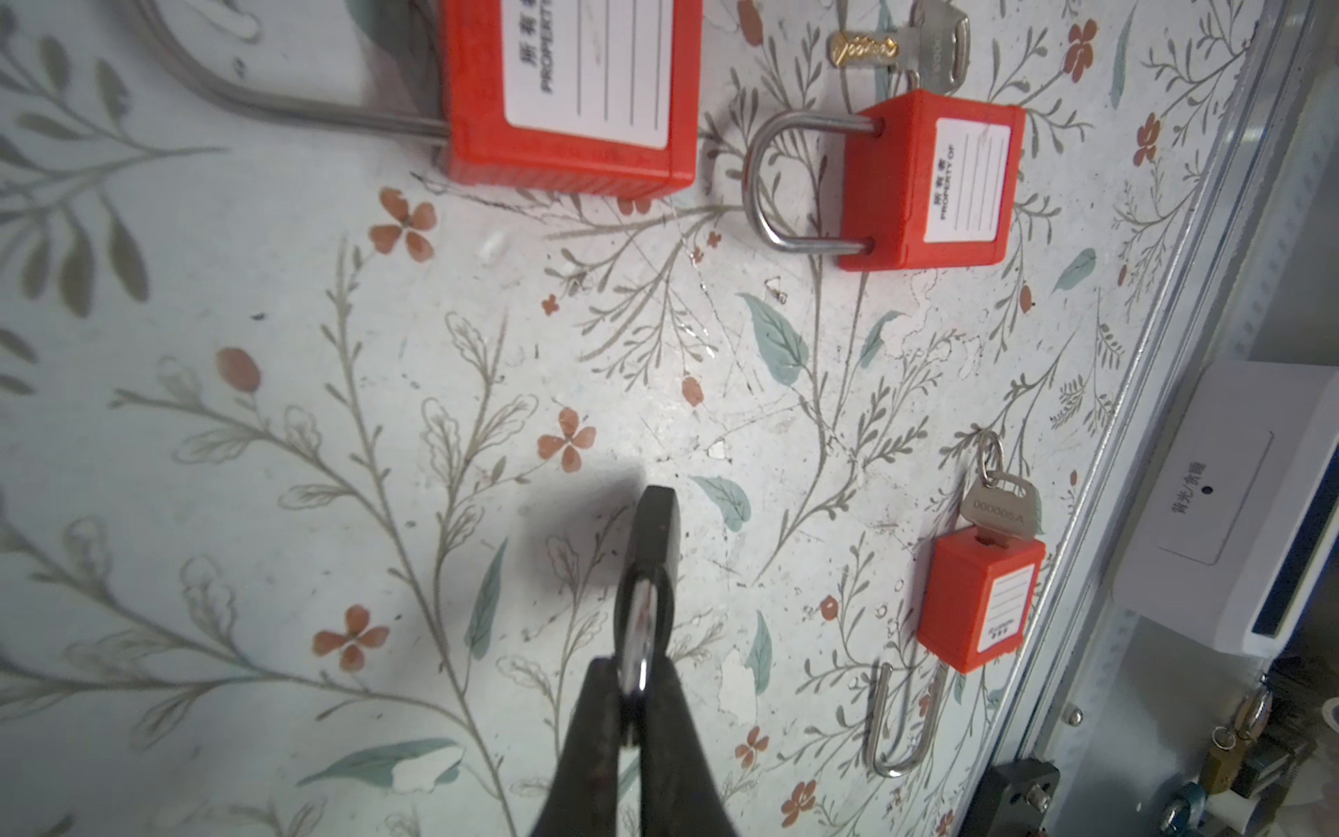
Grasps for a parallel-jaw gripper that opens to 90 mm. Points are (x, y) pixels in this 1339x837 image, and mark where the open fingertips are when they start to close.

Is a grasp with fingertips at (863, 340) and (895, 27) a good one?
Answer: Yes

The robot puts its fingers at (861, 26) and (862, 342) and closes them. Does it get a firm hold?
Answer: Yes

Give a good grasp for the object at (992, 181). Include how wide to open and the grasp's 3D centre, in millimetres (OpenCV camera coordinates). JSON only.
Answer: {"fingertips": [[849, 315], [872, 58]], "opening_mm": 61, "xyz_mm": [64, -57, 128]}

